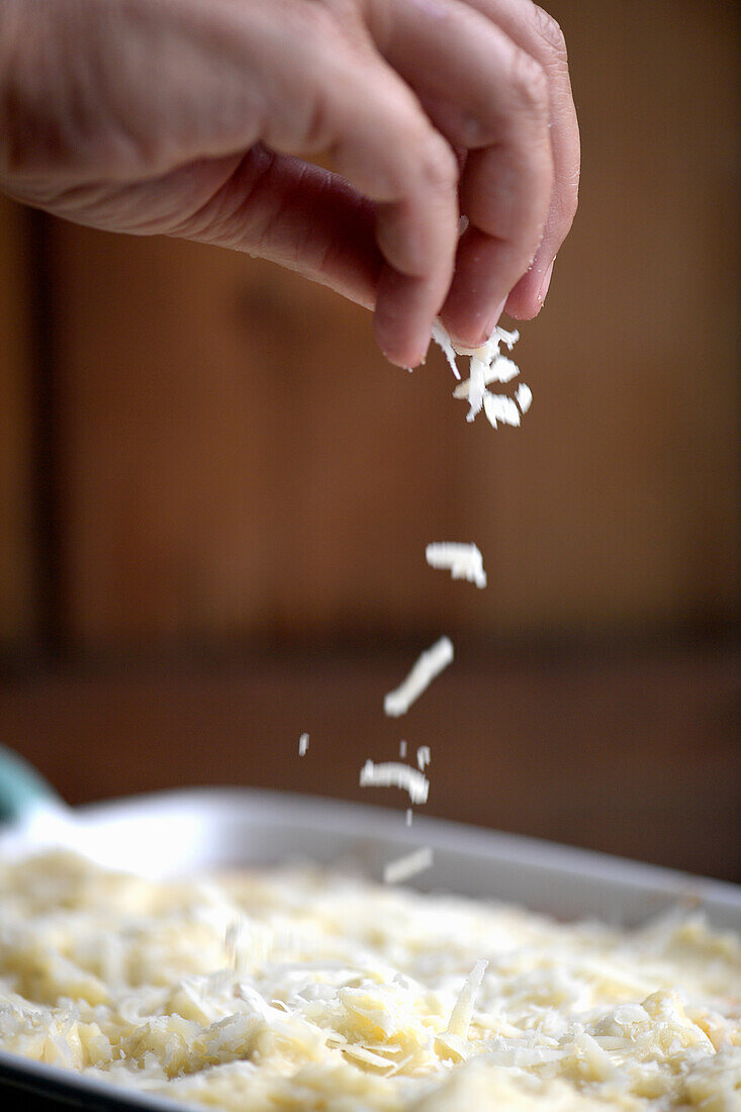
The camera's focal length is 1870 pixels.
### How long does the falling cheese shred near (420, 677) measure from end to end, in millimeters? No need to be exact. Digits only.
19

### From this photo, how wide is the falling cheese shred near (420, 677), in millimeters? No need to be exact. Digits only.
5

